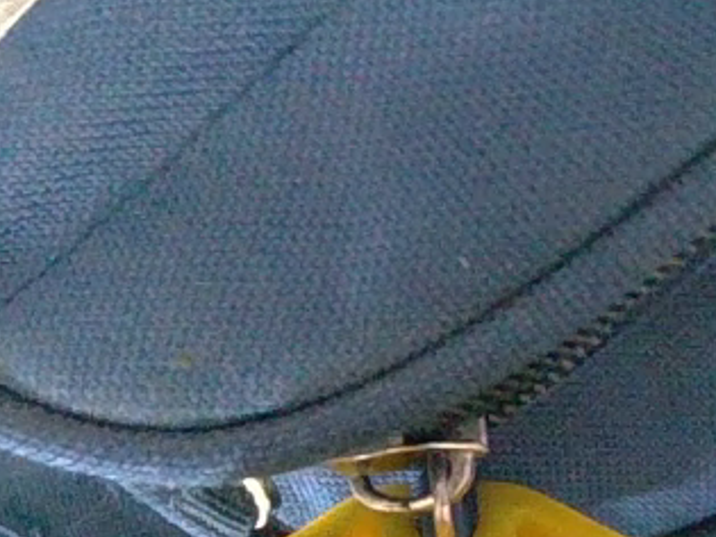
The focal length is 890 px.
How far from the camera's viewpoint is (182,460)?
7.7 cm

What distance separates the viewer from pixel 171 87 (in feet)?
0.25

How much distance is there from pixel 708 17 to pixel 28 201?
6.1 centimetres

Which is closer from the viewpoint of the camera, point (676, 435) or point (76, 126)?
point (76, 126)

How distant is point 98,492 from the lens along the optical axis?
13.3cm

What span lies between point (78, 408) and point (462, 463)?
3.4 cm

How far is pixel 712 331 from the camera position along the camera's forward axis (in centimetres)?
10.2

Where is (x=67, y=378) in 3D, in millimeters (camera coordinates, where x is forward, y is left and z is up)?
(80, 25, -9)

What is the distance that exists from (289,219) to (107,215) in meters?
0.02

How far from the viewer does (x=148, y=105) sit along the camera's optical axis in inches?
3.05

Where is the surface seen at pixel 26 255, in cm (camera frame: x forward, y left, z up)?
(8.1, 2.9, 0.1)

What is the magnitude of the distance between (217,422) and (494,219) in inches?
1.15

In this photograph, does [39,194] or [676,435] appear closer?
[39,194]

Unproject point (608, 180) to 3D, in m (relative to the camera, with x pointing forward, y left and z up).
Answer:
(0.072, -0.021, 0.007)

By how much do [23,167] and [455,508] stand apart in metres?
0.05

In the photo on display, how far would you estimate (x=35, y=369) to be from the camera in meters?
0.08

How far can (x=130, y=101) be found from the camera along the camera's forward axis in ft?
0.26

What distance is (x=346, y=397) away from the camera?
7.6 cm

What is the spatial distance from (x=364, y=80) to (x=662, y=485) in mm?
63

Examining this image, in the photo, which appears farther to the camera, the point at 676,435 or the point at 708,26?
the point at 676,435

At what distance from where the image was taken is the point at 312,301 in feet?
0.25
